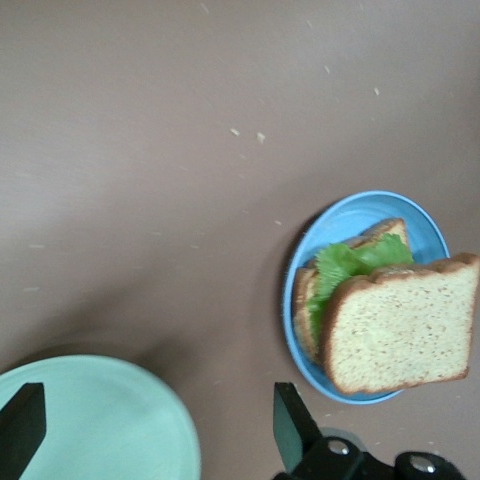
Looking at the image, is the blue plate at [358, 212] situated on the gripper's left or right? right
In this image, is the slice at [398, 322] less than 0.11 m from the tips of the fingers? no
Advance the TCP 0.16 m along its approach direction: would it remain short of the blue plate at [358, 212]? yes
In the wrist cam view, is the blue plate at [358, 212] up or down from where the gripper points, and by how much (m)? up by 0.074
